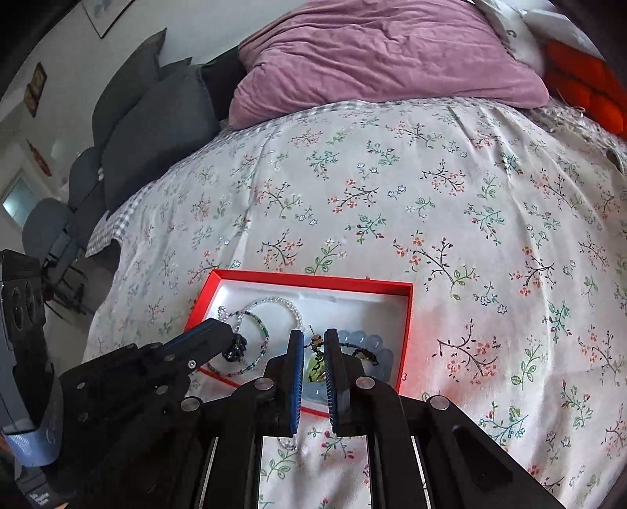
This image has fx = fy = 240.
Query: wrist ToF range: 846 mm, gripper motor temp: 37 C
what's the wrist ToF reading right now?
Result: The wrist ToF is reading 846 mm.
Query: pixel (225,263) or the spot at (315,343) nearer to camera
Result: The spot at (315,343) sits closer.
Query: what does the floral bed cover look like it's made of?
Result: woven fabric, probably cotton
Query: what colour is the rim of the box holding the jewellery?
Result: The rim of the box is red.
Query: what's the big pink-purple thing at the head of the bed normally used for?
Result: resting your head on
Query: what is distance between the spot at (315,343) and pixel (408,361)
Round it.
Result: roughly 0.08 m
